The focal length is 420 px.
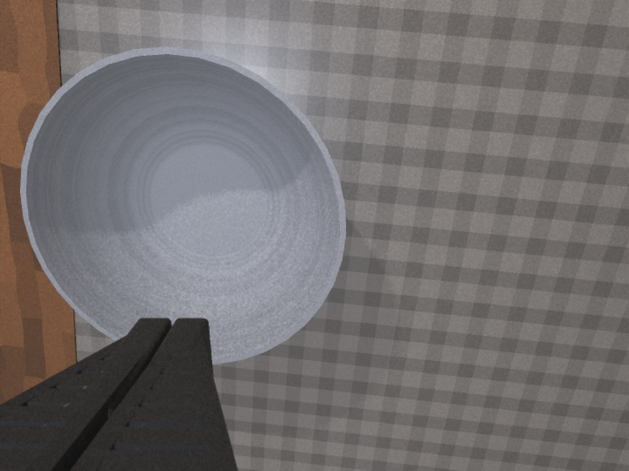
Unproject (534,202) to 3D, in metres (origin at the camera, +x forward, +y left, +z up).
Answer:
(0.245, -0.129, 0.019)

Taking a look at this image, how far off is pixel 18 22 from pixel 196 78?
11.5 cm

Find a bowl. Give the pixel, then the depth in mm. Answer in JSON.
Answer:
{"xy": [183, 200], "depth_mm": 253}

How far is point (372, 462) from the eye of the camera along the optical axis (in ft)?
1.037

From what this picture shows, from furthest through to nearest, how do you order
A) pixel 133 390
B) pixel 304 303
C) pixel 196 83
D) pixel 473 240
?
1. pixel 473 240
2. pixel 304 303
3. pixel 196 83
4. pixel 133 390

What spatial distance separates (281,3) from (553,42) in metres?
0.144

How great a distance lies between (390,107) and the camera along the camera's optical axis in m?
0.232

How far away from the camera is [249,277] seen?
261 millimetres

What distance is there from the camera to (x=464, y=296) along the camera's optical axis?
0.267m

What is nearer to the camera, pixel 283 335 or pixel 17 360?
pixel 283 335

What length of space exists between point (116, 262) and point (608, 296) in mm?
305

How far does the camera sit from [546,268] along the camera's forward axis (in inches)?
10.13

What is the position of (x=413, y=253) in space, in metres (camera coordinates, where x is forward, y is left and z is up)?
(0.260, -0.062, -0.011)

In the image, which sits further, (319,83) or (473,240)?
(473,240)

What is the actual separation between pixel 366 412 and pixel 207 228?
17.4 centimetres

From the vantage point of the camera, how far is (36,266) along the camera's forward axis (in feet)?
0.910

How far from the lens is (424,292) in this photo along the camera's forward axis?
268mm

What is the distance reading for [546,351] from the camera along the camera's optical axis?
276 mm
